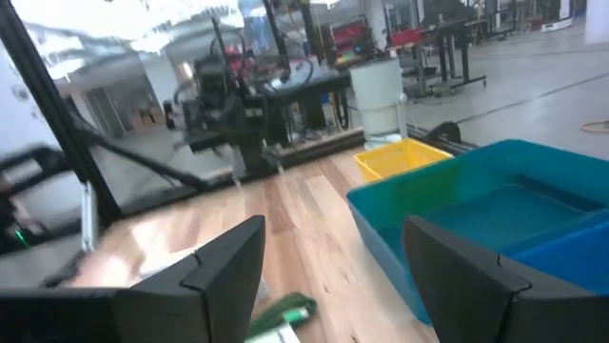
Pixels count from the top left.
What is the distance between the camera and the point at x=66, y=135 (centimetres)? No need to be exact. The depth is 65 centimetres.
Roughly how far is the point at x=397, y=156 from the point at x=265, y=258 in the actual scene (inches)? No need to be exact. Best guess: 12 inches.
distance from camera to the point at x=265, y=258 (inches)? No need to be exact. 17 inches.
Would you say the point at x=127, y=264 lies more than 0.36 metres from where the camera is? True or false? True
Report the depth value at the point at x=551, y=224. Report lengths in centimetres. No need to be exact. About 35 centimetres from the camera.
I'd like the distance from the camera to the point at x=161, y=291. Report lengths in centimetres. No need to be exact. About 6 centimetres from the camera.
